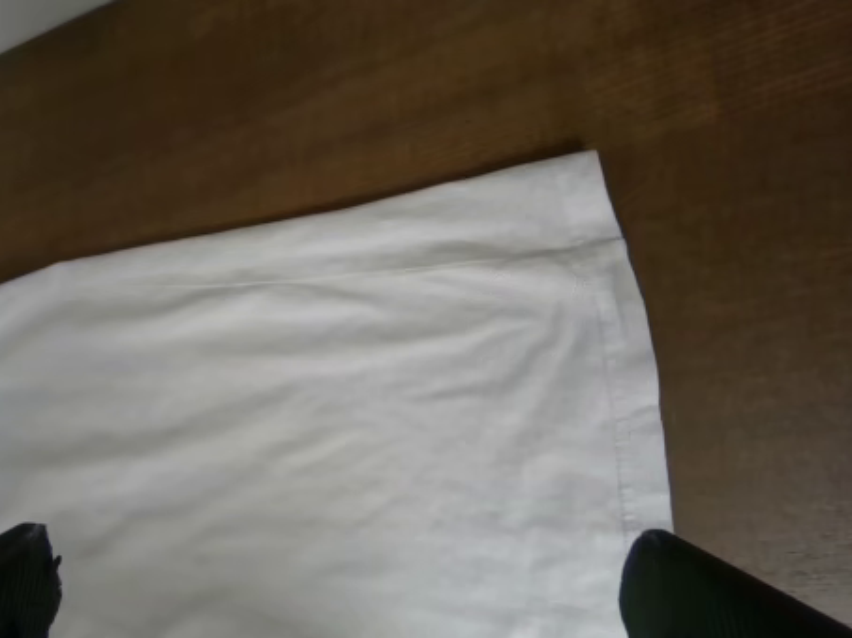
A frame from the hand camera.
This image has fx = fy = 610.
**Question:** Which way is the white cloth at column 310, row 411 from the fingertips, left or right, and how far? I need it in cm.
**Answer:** 1.6 cm left

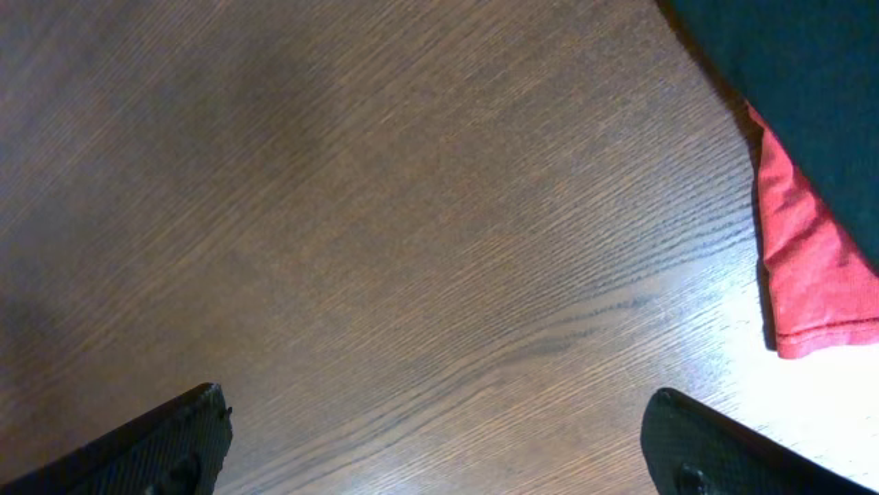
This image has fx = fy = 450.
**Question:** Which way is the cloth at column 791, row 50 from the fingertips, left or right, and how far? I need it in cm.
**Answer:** 16.2 cm right

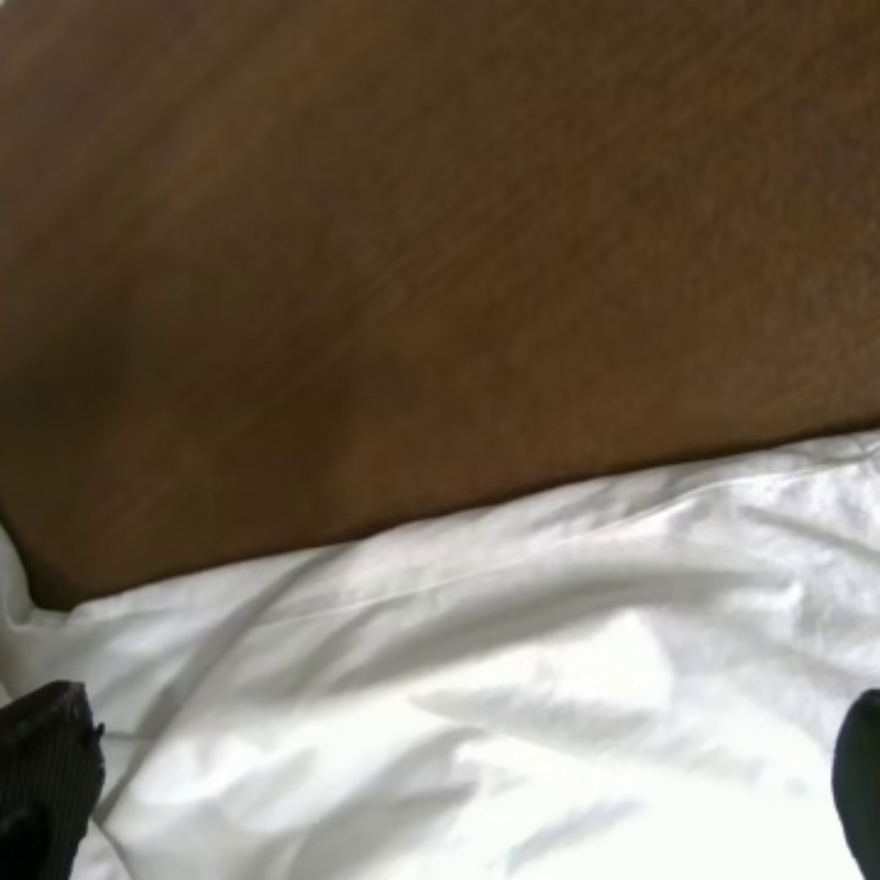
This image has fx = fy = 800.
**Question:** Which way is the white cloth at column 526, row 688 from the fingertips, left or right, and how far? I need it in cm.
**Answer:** 2.0 cm right

